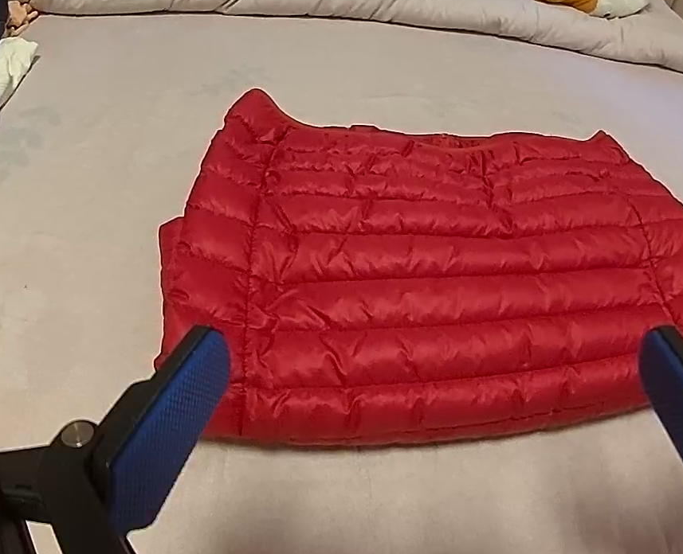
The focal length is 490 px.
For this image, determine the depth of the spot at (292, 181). Relative to the camera, the spot at (292, 181) sits at a depth of 33.8 cm.
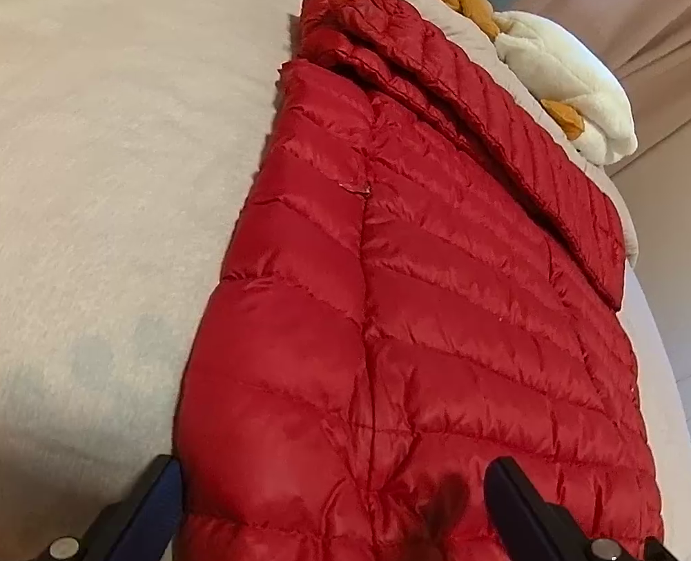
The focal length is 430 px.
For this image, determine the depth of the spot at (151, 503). Relative to the camera, the spot at (151, 503) sits at a depth of 7.9 cm.
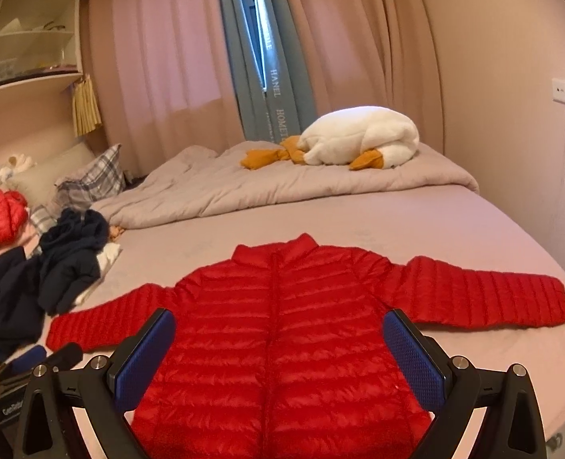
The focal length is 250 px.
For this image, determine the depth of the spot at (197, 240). Relative to the camera, the spot at (197, 240) sits at a depth of 71.4 cm.
